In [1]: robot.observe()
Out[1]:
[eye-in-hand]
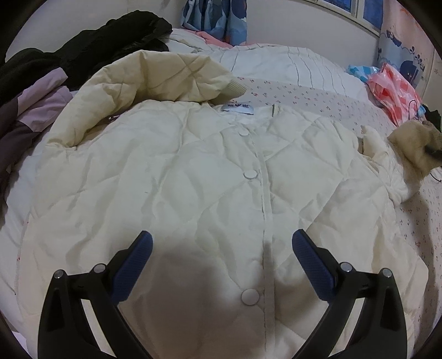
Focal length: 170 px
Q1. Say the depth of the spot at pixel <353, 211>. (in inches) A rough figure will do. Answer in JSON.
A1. {"estimate_in": 6}

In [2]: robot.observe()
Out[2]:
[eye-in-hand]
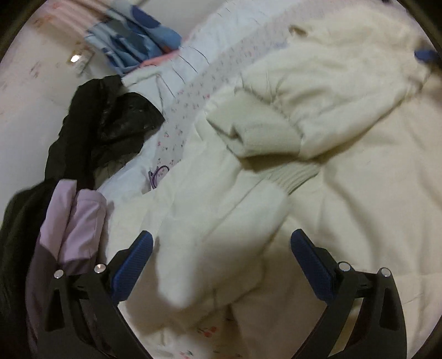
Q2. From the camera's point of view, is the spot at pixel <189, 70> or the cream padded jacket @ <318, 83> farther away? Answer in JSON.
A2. {"estimate": "spot at pixel <189, 70>"}

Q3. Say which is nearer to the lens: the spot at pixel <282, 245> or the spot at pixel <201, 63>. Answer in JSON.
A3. {"estimate": "spot at pixel <282, 245>"}

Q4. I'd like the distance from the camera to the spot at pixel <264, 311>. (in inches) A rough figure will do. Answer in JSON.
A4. {"estimate_in": 4}

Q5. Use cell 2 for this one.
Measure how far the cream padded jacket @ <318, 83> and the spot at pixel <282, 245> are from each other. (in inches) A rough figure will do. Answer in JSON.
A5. {"estimate_in": 6}

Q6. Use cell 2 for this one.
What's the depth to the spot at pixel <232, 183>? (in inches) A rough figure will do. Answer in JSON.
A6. {"estimate_in": 5}

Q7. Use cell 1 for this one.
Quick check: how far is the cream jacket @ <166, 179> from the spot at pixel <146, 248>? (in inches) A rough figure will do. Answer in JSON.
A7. {"estimate_in": 3}

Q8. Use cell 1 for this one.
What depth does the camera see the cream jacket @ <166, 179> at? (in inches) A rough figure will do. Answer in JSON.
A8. {"estimate_in": 7}

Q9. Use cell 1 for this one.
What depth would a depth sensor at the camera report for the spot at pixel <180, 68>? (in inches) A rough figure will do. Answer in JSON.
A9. {"estimate_in": 9}

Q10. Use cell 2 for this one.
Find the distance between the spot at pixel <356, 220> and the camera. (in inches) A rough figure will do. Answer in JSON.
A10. {"estimate_in": 4}

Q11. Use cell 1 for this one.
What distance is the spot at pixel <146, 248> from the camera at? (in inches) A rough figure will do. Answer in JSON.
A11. {"estimate_in": 4}

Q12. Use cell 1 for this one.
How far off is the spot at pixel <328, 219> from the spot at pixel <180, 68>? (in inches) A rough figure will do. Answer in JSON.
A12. {"estimate_in": 12}

